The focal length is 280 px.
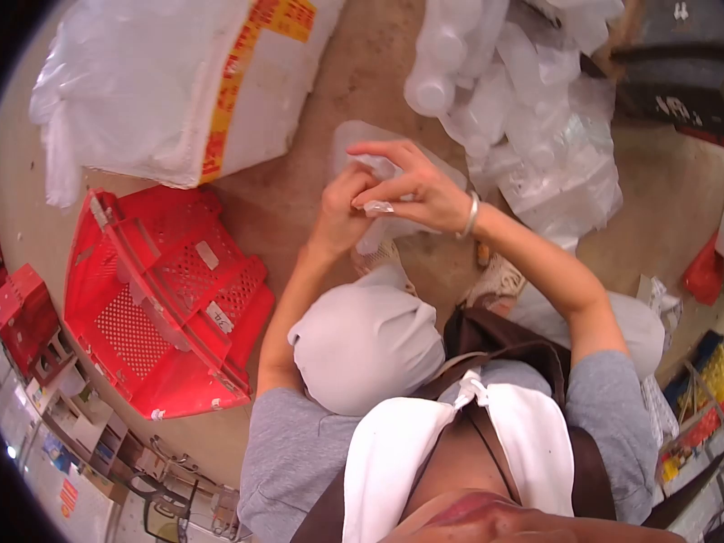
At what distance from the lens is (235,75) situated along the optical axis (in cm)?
20.4

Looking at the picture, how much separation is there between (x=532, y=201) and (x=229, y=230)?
2.174 ft

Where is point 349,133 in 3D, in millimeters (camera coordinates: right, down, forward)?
(-25, -223, 411)

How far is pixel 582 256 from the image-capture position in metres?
0.532

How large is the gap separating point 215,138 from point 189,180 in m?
0.052

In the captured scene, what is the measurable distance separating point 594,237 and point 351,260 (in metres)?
0.609

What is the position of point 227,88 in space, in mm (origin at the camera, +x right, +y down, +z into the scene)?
(-138, -176, 206)

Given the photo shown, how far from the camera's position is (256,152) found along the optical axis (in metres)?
0.341

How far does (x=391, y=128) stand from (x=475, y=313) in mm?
351

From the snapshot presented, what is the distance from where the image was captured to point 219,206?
21.85 inches

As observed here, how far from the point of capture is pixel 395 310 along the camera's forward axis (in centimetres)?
24.5

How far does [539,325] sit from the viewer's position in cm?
38.2

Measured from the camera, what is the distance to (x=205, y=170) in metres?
0.239

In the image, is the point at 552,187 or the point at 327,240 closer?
the point at 327,240

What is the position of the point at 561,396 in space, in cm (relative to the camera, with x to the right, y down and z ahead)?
(18.6, 12.4, 19.6)

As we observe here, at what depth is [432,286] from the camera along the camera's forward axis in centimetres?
61.8

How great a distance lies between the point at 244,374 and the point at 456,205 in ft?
1.389

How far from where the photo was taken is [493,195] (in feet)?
1.677

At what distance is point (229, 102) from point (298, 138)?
0.924 ft
